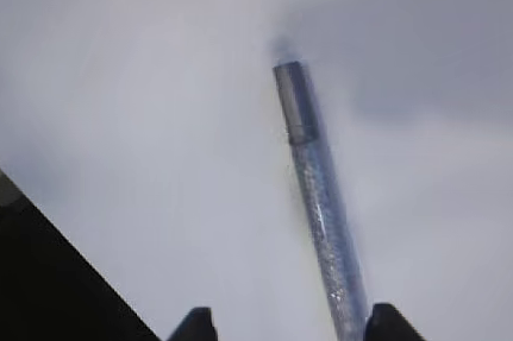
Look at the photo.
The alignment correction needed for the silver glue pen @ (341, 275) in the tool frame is 2.6 centimeters to the right and 6.1 centimeters down.
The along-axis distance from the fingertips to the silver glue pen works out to 11.6 centimeters.
